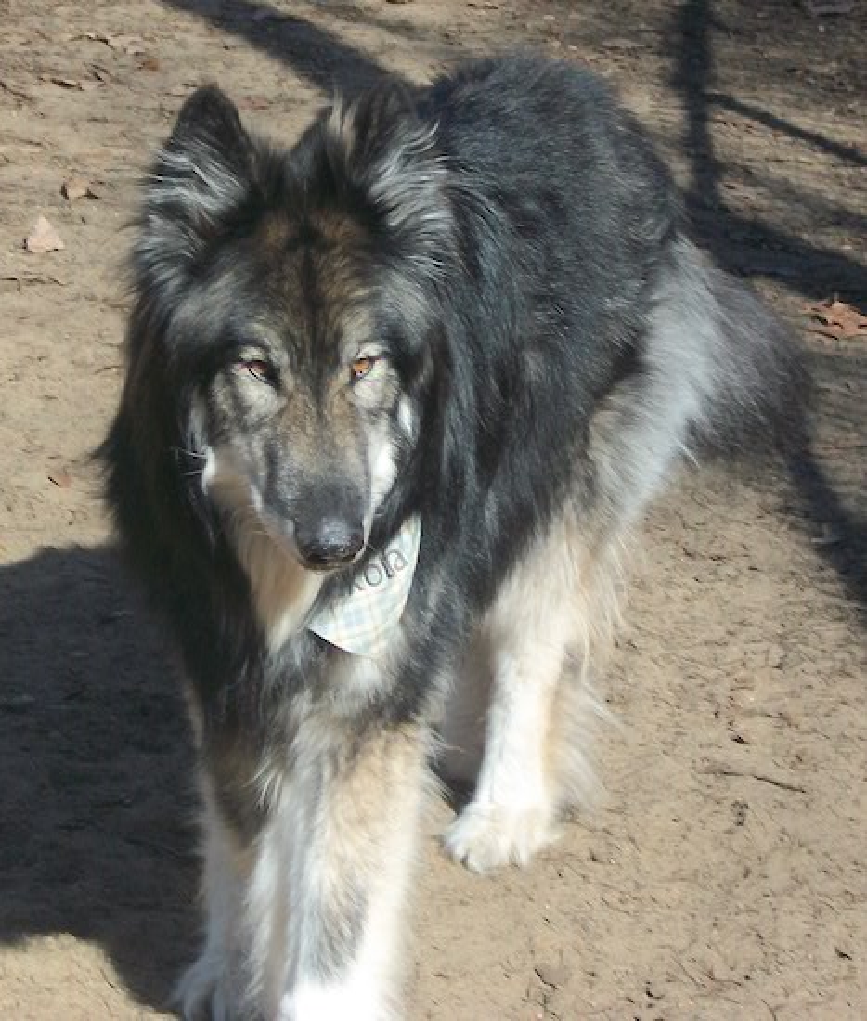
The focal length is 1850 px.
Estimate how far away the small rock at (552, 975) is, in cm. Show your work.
Edges: (535, 974), (570, 974)
Actual span: about 8.0 cm
Span in the image = 570 - 535 = 35 px
Depth = focal length * actual span / span in the image = 1850 * 8.0 / 35 = 422.9 cm
